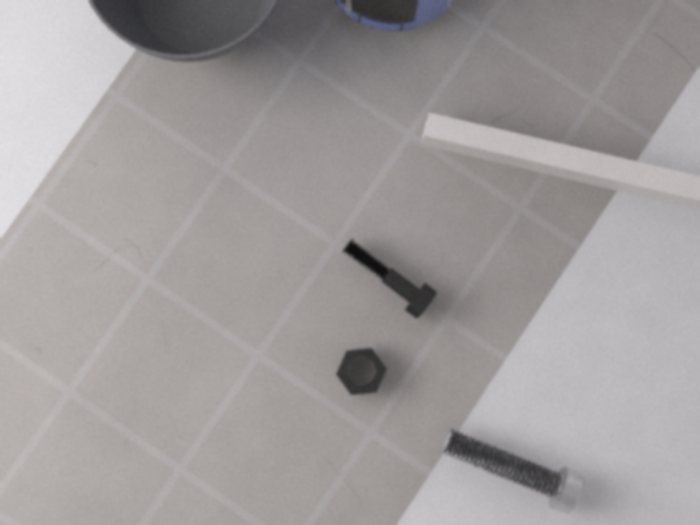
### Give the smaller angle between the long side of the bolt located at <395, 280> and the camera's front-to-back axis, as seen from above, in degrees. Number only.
51

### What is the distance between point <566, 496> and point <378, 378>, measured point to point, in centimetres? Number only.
9

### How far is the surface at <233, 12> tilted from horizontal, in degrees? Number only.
0

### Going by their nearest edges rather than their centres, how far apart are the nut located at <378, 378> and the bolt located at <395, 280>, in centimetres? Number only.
2

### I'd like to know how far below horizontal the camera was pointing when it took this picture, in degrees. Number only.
85

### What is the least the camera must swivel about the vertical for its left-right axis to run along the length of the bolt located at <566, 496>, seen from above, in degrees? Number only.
22

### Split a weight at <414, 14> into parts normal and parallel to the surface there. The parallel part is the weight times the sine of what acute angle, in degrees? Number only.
90

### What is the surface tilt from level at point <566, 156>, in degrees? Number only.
0

